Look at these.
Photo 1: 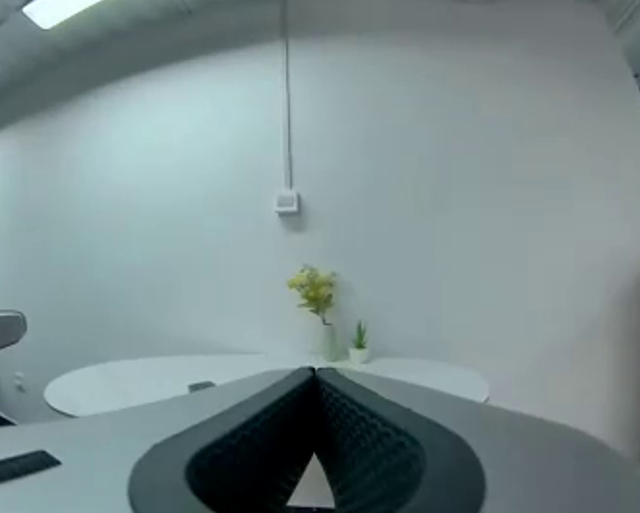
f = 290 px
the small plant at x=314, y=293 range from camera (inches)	39
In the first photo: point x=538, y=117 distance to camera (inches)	41
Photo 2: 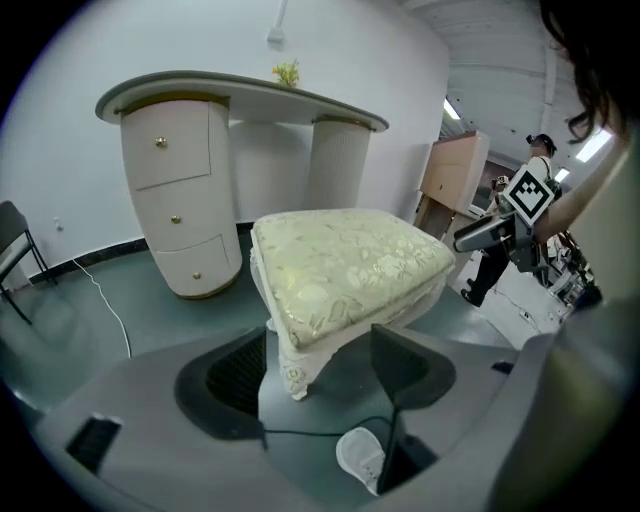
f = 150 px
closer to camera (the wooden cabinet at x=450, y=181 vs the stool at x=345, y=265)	stool
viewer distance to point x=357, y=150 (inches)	24
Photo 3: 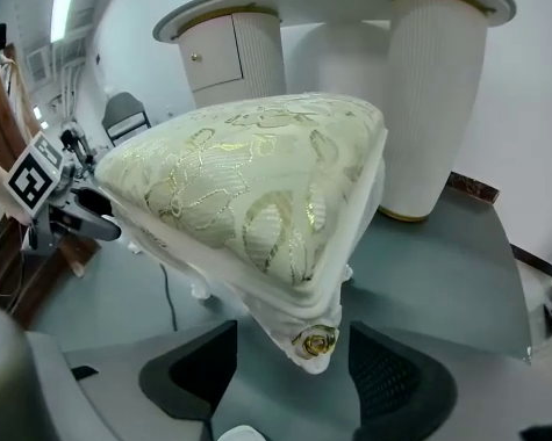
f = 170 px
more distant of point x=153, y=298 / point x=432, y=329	point x=153, y=298
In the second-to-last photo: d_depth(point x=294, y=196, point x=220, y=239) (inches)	22
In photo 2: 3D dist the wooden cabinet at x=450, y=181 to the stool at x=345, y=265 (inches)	55
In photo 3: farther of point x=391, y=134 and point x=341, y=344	point x=391, y=134
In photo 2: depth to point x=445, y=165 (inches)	40
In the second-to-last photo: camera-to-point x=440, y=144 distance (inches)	43
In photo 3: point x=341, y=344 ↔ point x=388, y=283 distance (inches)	9
